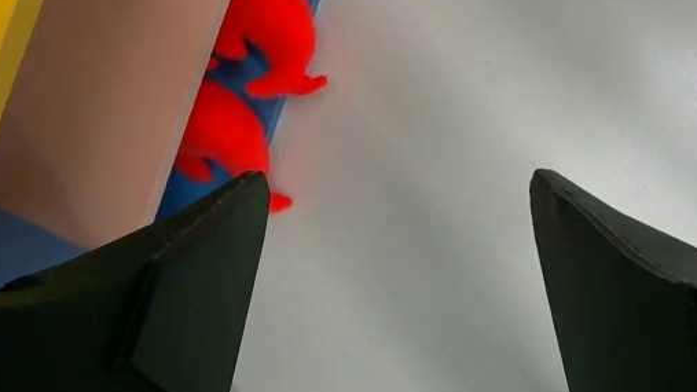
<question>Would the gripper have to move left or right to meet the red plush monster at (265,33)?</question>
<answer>I'm going with left.</answer>
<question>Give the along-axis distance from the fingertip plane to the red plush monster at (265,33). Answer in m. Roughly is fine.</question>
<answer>Still 0.25 m.</answer>
